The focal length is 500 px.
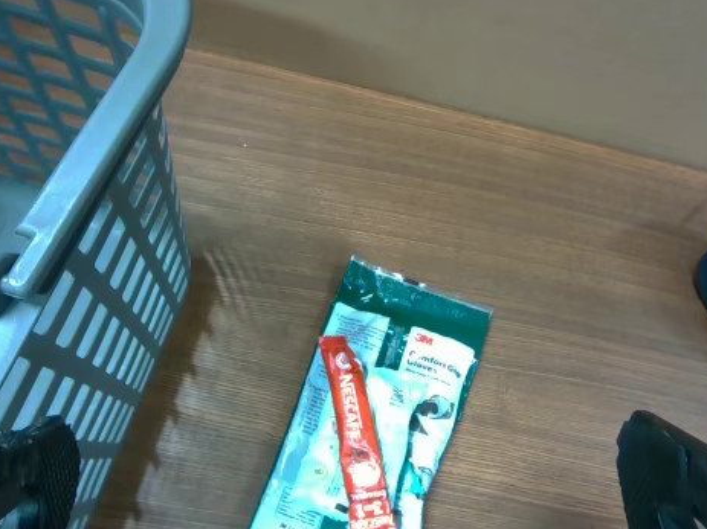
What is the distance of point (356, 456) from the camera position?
0.36 m

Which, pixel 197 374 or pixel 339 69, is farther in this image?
pixel 339 69

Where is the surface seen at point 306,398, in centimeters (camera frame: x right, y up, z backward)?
(-3.8, -10.8, -39.9)

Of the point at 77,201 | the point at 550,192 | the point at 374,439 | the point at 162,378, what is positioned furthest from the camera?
the point at 550,192

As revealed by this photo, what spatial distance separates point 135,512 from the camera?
0.37 metres

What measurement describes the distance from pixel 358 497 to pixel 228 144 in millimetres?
354

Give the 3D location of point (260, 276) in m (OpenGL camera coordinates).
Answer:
(-0.085, -0.011, -0.454)

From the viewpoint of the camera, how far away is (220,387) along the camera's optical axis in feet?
1.35

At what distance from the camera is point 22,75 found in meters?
0.32

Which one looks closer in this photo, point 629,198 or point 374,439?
point 374,439

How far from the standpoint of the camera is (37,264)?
0.15 metres

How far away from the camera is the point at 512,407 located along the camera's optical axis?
428mm

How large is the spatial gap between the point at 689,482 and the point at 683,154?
587 mm

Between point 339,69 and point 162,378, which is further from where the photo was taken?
point 339,69

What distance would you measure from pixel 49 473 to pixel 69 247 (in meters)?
0.10

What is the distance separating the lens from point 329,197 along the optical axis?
49.3 centimetres

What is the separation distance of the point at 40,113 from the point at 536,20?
42.2cm

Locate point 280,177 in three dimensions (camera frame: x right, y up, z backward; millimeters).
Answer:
(-73, 87, -497)

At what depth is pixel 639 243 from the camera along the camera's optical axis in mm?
507

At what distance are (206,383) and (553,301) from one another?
0.33m

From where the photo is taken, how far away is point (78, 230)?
163mm

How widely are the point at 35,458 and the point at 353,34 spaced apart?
1.633ft

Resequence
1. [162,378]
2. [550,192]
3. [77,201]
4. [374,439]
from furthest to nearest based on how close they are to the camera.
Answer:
[550,192] > [162,378] > [374,439] > [77,201]
